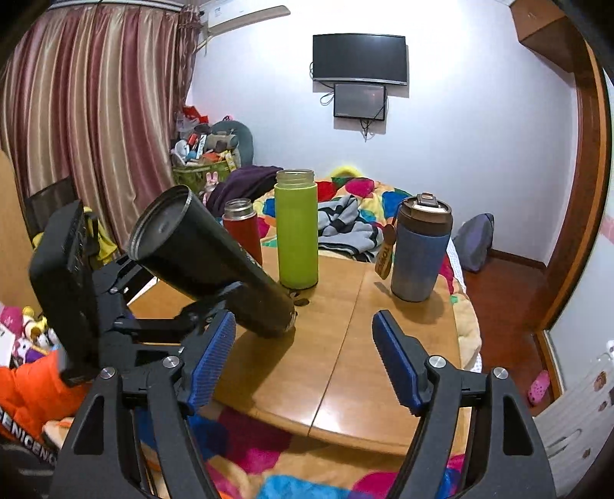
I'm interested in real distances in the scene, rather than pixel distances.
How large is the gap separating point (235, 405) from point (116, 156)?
6.567ft

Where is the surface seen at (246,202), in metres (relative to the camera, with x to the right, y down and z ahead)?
(-0.093, -0.088, 0.380)

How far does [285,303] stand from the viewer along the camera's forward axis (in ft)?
0.829

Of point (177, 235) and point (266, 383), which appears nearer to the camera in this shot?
point (177, 235)

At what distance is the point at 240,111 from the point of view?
1875 mm

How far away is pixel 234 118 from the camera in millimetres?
1926

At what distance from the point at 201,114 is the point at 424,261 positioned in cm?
255.3

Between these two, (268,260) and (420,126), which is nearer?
(268,260)

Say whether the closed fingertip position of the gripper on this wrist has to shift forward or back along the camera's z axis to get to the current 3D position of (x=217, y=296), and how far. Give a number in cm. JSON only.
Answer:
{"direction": "forward", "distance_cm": 3.2}

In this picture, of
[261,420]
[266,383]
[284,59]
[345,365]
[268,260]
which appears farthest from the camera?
[284,59]

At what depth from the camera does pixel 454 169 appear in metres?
1.505

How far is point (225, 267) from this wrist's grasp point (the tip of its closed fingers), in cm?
7.1

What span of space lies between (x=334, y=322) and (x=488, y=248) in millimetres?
1842

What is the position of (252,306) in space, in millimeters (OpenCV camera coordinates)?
(-43, 45, 199)

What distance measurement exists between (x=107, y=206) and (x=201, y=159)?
902 mm

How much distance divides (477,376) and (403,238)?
263mm

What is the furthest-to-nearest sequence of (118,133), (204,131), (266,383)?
(204,131), (118,133), (266,383)

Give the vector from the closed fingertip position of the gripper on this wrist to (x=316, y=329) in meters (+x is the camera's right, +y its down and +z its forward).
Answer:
(0.018, 0.061, 0.172)

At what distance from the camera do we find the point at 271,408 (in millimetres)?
201

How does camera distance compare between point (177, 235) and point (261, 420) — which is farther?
point (261, 420)

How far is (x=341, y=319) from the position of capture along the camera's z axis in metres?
0.316

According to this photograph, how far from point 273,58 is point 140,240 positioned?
2197 millimetres

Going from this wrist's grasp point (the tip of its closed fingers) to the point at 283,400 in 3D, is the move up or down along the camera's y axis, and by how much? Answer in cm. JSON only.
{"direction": "down", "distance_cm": 11.3}

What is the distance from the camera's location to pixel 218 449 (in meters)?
0.203

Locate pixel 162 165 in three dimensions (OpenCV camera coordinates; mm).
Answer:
(-1219, -785, 1712)

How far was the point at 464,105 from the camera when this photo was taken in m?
1.214

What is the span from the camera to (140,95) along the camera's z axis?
4.159 ft
